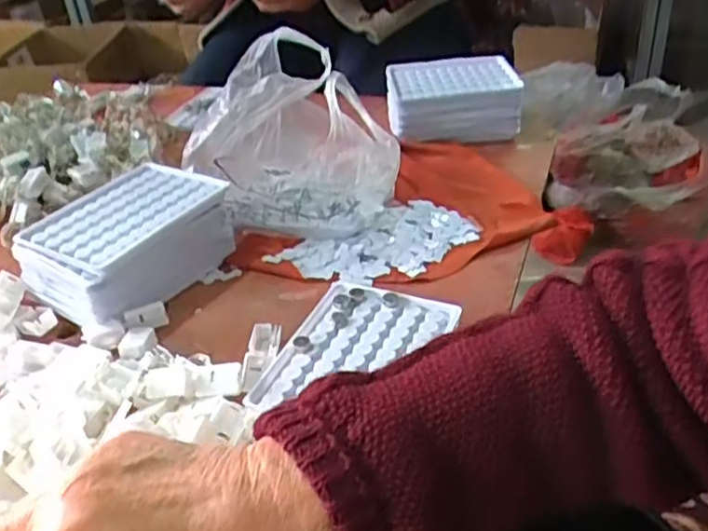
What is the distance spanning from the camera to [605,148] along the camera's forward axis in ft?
4.689

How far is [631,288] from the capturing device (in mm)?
317

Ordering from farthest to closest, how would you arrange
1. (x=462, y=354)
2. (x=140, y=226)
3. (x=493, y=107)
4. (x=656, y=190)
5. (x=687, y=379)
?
(x=656, y=190) → (x=493, y=107) → (x=140, y=226) → (x=462, y=354) → (x=687, y=379)

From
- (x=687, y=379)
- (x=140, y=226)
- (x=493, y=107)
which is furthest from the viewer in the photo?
(x=493, y=107)

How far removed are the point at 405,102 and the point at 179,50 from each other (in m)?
1.669

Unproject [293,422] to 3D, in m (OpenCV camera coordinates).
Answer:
(-0.025, 0.066, 0.285)

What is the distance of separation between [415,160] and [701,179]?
3.233 feet

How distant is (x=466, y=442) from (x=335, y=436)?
0.180 ft

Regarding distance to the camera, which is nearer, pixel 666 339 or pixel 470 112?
pixel 666 339

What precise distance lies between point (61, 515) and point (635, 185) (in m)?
1.369

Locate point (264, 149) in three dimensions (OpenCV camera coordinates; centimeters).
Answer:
(-8.4, -10.9, 63.8)

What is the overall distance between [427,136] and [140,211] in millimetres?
319

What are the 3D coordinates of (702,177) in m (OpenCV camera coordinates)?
(0.737, -0.186, 1.404)

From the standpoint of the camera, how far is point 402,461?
0.274 meters

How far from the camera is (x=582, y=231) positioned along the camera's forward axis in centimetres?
144.5

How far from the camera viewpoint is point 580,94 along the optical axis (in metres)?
1.617

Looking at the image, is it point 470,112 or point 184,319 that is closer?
point 184,319

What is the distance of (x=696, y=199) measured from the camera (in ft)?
4.659

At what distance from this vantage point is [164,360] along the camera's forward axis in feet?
1.461

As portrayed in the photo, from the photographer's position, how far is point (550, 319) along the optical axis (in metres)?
0.324

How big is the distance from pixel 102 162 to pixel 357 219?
258 millimetres

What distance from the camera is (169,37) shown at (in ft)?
6.939

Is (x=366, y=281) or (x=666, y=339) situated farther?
(x=366, y=281)
